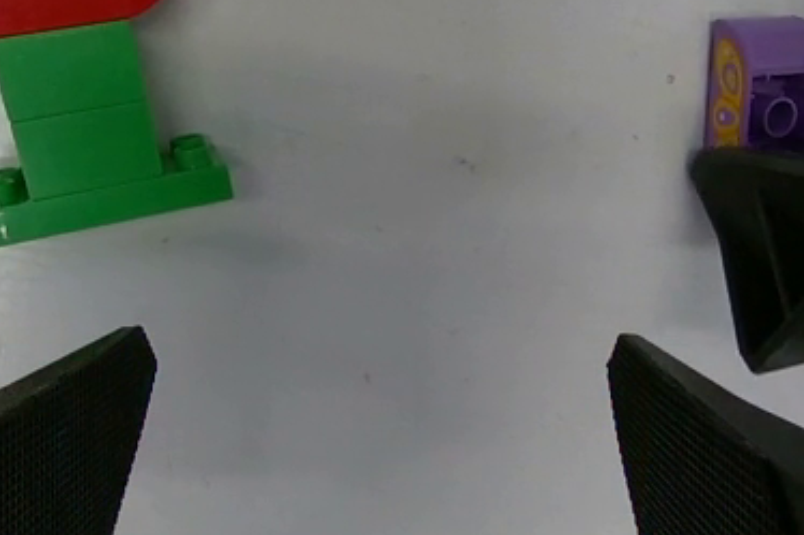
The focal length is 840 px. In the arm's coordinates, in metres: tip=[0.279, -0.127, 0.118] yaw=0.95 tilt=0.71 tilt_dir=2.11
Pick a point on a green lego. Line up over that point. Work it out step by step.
Green lego: at (95, 170)
Going straight down, the gripper lands at: (272, 217)
Error right in the image ≈ -0.047 m
Error up in the image ≈ 0.021 m
Image right, in the arm's axes = (cos(yaw), sin(yaw)) = (cos(0.95), sin(0.95)) = (0.582, 0.813)
Image up, in the arm's axes = (-sin(yaw), cos(yaw)) = (-0.813, 0.582)
Move = error right × image right + error up × image up = -0.047 × (0.582, 0.813) + 0.021 × (-0.813, 0.582) = (-0.044, -0.026) m
Goal = tip + move = (0.279, -0.127) + (-0.044, -0.026) = (0.235, -0.153) m
Length of the move = √((-0.044)² + (-0.026)²) = 0.051 m
Lined up before moving (within 0.02 m)? 0.051 ≥ 0.02, so no
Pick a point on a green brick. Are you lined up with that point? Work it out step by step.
Green brick: at (84, 67)
Going straight down, the gripper lands at: (272, 217)
Error right in the image ≈ -0.048 m
Error up in the image ≈ 0.046 m
Image right, in the arm's axes = (cos(yaw), sin(yaw)) = (cos(0.95), sin(0.95)) = (0.582, 0.813)
Image up, in the arm's axes = (-sin(yaw), cos(yaw)) = (-0.813, 0.582)
Move = error right × image right + error up × image up = -0.048 × (0.582, 0.813) + 0.046 × (-0.813, 0.582) = (-0.065, -0.012) m
Goal = tip + move = (0.279, -0.127) + (-0.065, -0.012) = (0.214, -0.139) m
Length of the move = √((-0.065)² + (-0.012)²) = 0.066 m
Lined up (within 0.02 m)? 0.066 ≥ 0.02, so no
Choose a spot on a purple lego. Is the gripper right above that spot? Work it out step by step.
Purple lego: at (768, 63)
Going straight down, the gripper lands at: (272, 217)
Error right in the image ≈ 0.155 m
Error up in the image ≈ 0.047 m
Image right, in the arm's axes = (cos(yaw), sin(yaw)) = (cos(0.95), sin(0.95)) = (0.582, 0.813)
Image up, in the arm's axes = (-sin(yaw), cos(yaw)) = (-0.813, 0.582)
Move = error right × image right + error up × image up = 0.155 × (0.582, 0.813) + 0.047 × (-0.813, 0.582) = (0.052, 0.153) m
Goal = tip + move = (0.279, -0.127) + (0.052, 0.153) = (0.331, 0.026) m
Length of the move = √(0.052² + 0.153²) = 0.162 m
Lined up (within 0.02 m)? 0.162 ≥ 0.02, so no
